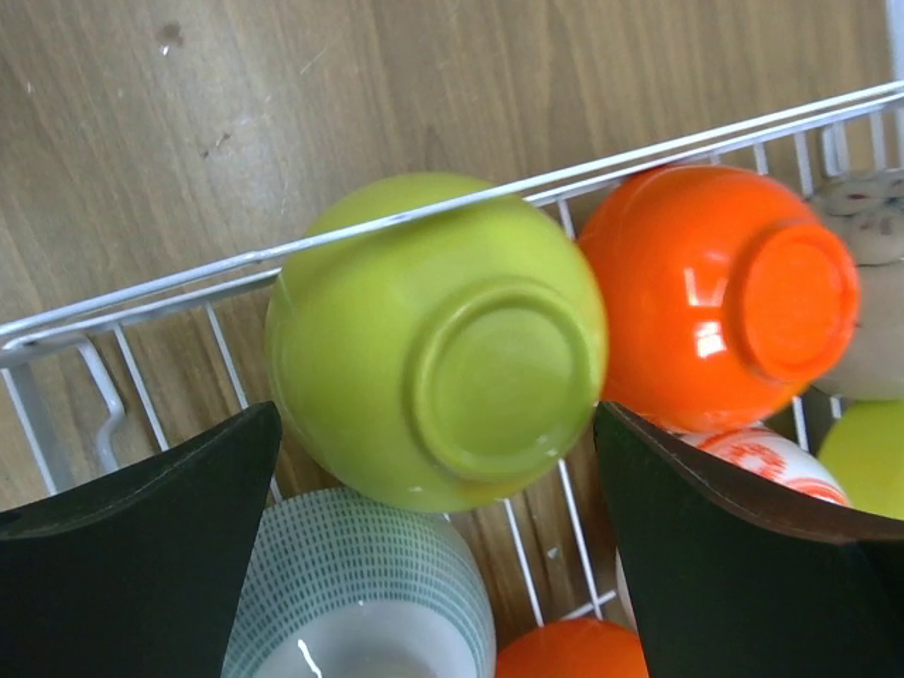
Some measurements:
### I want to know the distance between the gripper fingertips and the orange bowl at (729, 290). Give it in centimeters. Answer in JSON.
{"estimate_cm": 10.7}

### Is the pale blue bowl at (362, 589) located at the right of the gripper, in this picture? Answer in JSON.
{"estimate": false}

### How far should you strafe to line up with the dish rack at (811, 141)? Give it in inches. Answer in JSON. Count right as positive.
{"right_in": 8.4}

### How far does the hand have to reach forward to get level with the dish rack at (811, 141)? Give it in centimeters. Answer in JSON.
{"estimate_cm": 21.2}

